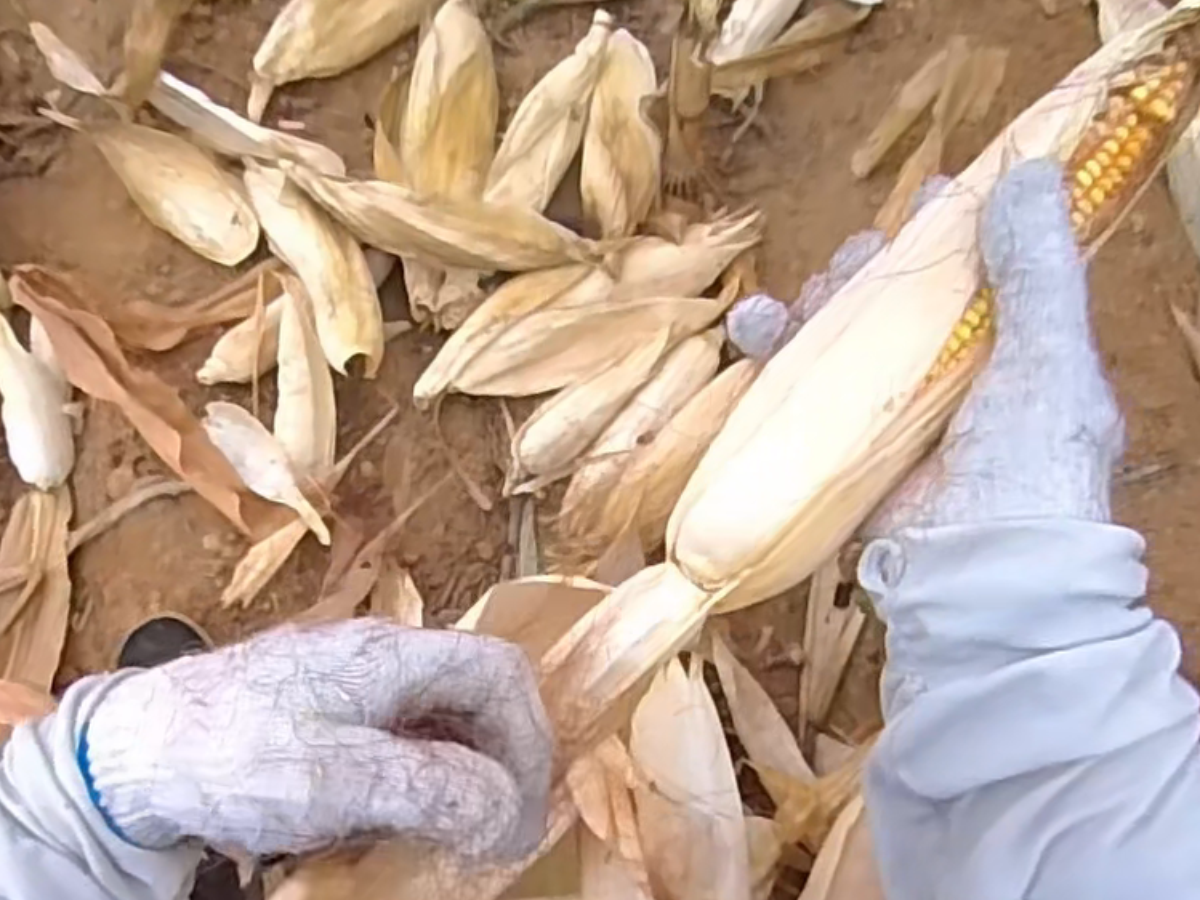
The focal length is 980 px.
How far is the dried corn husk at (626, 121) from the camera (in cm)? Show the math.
Opposite edges: (626, 29), (617, 239)
Physical size ~ 19.1 cm
Apparent size = sqrt((626 - 617)**2 + (239 - 29)**2) = 210 px
Distance = focal length * physical size / apparent size = 980 * 19.1 / 210 = 89.1 cm
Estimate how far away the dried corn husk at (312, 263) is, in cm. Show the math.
Opposite edges: (267, 165), (372, 376)
Physical size ~ 20.7 cm
Apparent size = sqrt((372 - 267)**2 + (376 - 165)**2) = 236 px
Distance = focal length * physical size / apparent size = 980 * 20.7 / 236 = 86.0 cm
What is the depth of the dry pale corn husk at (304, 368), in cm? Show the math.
Opposite edges: (301, 282), (301, 476)
Physical size ~ 16.4 cm
Apparent size = 476 - 282 = 194 px
Distance = focal length * physical size / apparent size = 980 * 16.4 / 194 = 82.8 cm
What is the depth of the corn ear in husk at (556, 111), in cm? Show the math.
Opposite edges: (601, 9), (514, 207)
Physical size ~ 19.7 cm
Apparent size = sqrt((601 - 514)**2 + (207 - 9)**2) = 216 px
Distance = focal length * physical size / apparent size = 980 * 19.7 / 216 = 89.4 cm
